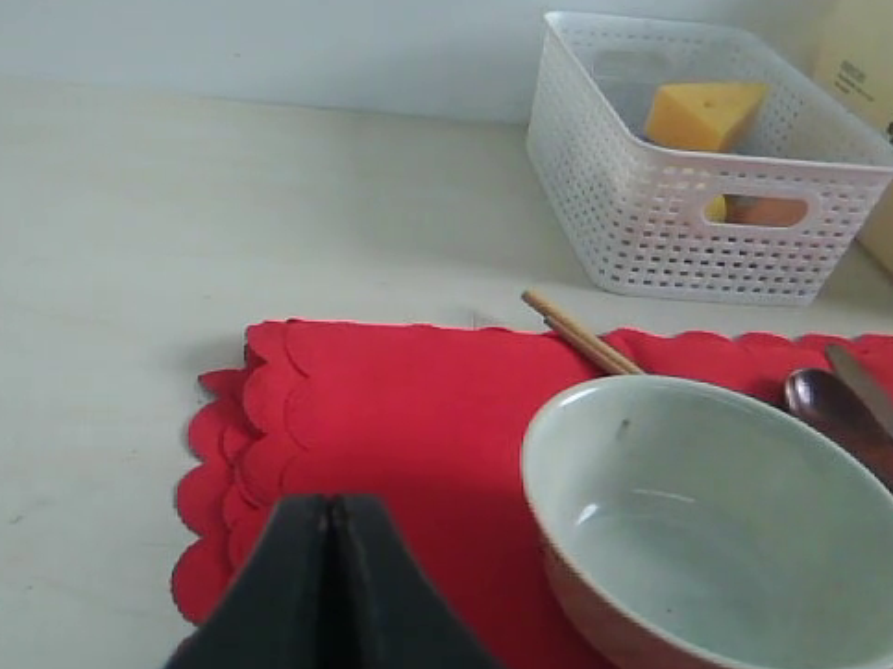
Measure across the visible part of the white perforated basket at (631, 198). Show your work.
True size ≈ 22.2 cm
Edge pixels: (528, 147), (891, 178)
Size in the image = √((891 - 528)² + (178 - 147)²) = 364 px
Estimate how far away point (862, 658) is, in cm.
27.6
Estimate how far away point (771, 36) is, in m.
0.644
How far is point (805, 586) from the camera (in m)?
0.322
